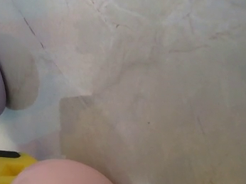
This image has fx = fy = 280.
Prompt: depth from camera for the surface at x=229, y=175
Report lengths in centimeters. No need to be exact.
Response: 7 cm.

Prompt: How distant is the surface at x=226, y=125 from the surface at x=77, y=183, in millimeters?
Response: 54 mm.

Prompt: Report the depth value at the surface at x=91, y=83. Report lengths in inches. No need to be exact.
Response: 4 in.

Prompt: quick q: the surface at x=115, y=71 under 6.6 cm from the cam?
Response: No.

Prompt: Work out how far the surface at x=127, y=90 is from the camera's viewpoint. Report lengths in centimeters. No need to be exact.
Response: 8 cm.

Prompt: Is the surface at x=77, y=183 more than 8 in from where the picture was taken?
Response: No.

